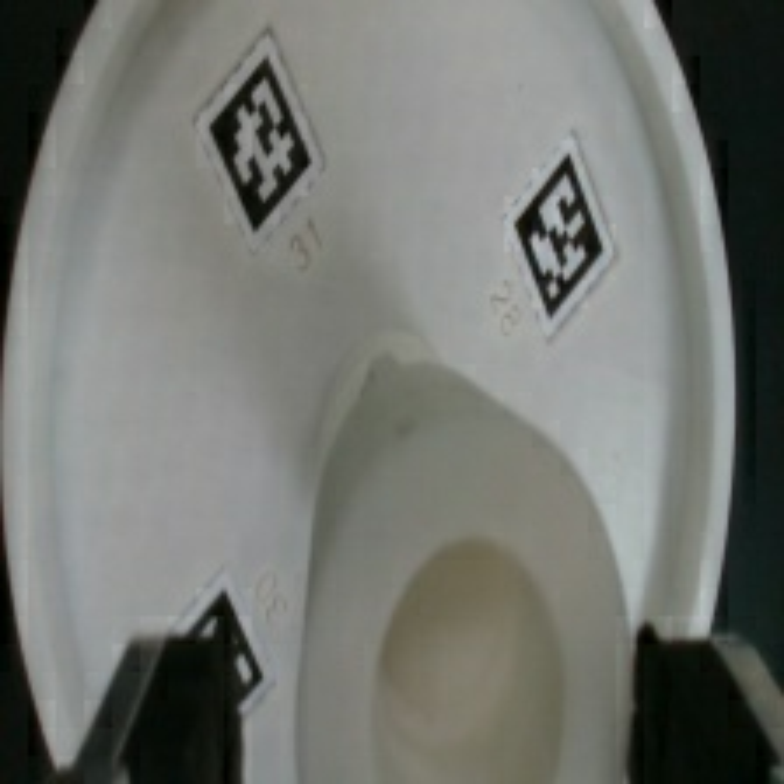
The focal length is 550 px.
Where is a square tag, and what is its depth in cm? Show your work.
Position in the image: (558, 236)
Endpoints: (517, 252), (599, 221)
Apparent size = sqrt((599 - 517)^2 + (252 - 221)^2) = 88 px
Real size: about 2.6 cm
Depth = focal length * real size / apparent size = 550 * 2.6 / 88 = 16.2 cm
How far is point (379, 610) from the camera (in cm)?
7.5
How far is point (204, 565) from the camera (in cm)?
16.5
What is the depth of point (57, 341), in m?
0.155
